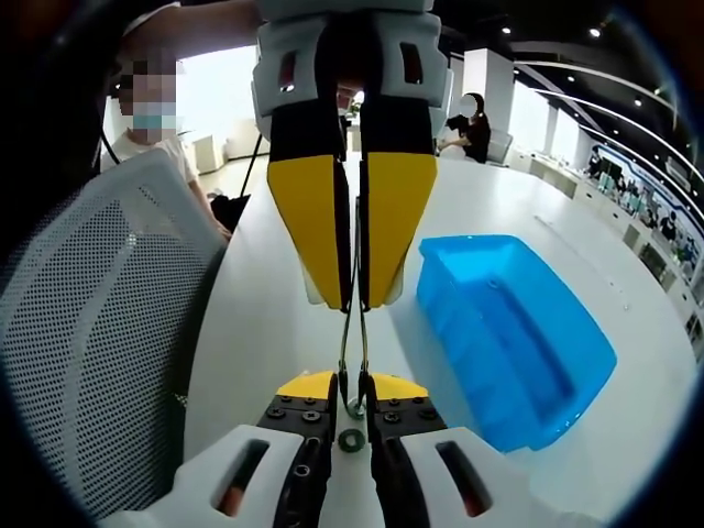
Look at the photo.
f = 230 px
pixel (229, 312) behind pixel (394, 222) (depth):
11.4cm
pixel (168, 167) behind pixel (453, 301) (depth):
3.8cm
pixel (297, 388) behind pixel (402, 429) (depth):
2.4cm
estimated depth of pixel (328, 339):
16.5cm
